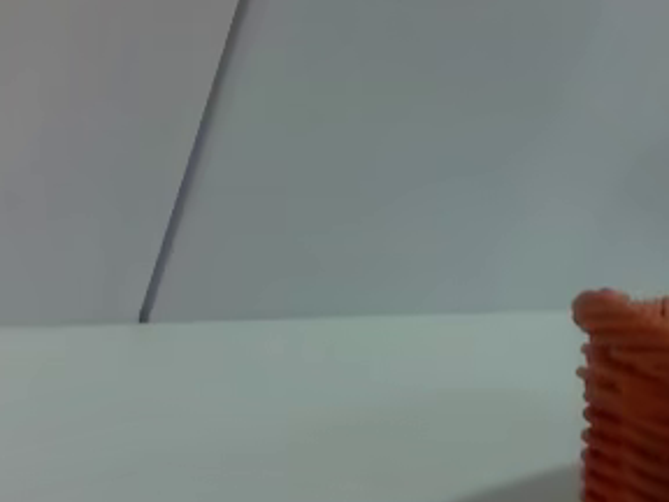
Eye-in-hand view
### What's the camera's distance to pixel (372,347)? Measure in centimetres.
Roughly 56.1 centimetres from the viewpoint.

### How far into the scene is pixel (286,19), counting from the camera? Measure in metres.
It's roughly 0.474 metres from the lens.

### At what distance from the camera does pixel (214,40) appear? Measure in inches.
About 17.9 inches.

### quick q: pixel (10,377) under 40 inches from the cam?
yes

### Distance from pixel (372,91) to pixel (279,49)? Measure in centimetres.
Close to 5.5 centimetres.

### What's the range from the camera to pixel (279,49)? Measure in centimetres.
Estimated at 47.8 centimetres.

